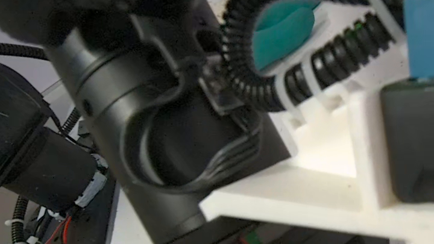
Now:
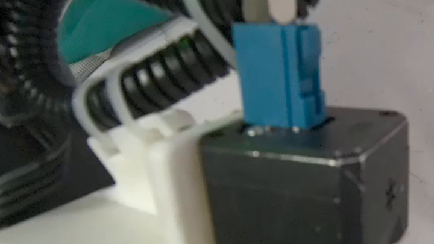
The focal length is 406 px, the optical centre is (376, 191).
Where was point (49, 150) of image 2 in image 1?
[248, 131]
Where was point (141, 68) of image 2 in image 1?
[327, 51]
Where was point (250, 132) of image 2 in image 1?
[419, 81]
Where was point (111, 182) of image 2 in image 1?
[289, 156]
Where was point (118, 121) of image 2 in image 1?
[309, 93]
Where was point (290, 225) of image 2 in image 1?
out of view
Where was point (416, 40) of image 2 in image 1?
out of view
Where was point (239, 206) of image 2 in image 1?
[415, 137]
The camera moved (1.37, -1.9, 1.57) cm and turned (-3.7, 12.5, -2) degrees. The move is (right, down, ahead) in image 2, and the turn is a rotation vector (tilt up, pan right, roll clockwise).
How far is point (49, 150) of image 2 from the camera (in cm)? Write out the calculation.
Match in image 1: (248, 131)
Lens distortion: small, but non-square pixels can throw off triangulation
Depth ≈ 9.9 cm
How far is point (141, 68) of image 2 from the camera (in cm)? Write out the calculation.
Match in image 1: (327, 51)
Lens distortion: small, but non-square pixels can throw off triangulation
Depth ≈ 8.2 cm
